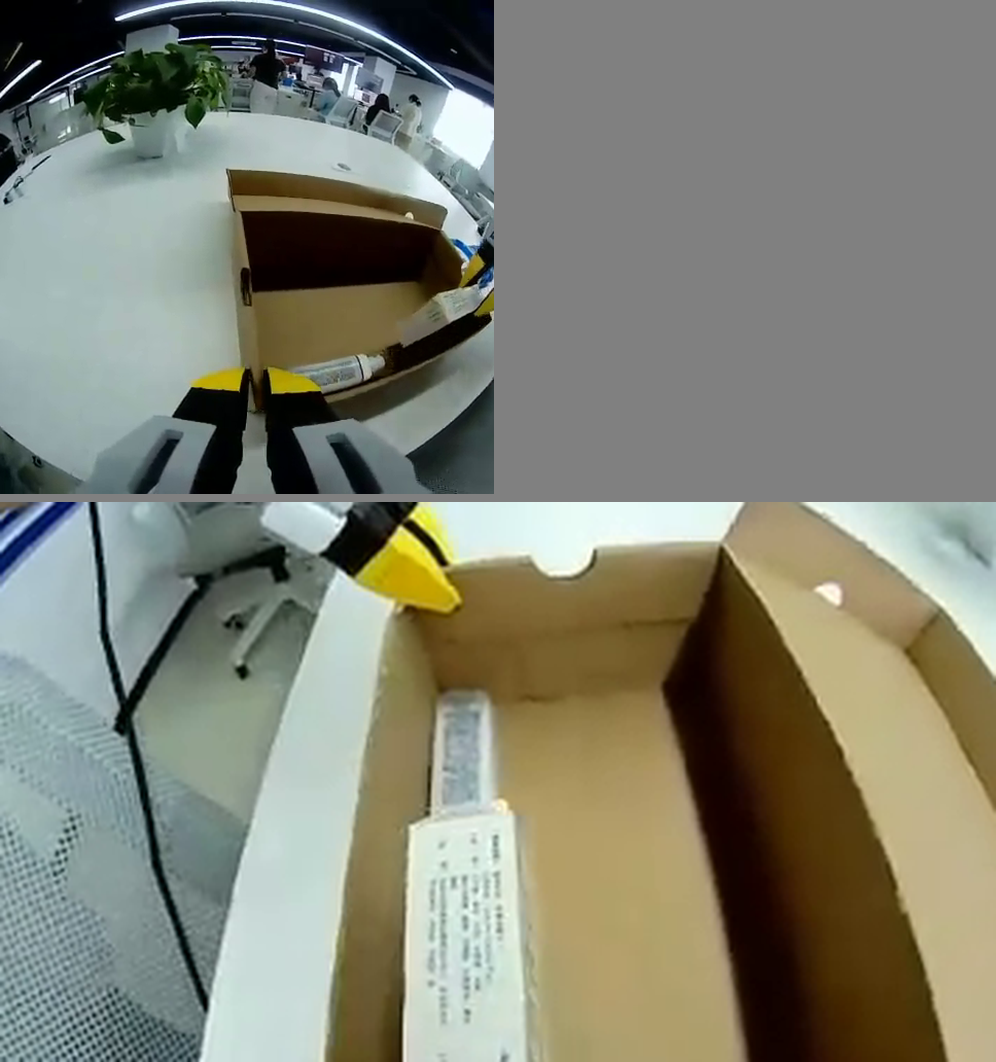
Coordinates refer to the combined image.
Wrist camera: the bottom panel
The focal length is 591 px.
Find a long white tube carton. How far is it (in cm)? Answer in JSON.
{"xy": [474, 1024], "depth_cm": 11.8}
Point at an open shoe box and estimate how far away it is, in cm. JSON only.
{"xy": [745, 883], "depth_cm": 22.6}
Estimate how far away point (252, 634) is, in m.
1.685
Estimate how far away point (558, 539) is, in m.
0.420
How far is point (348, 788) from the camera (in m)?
0.305
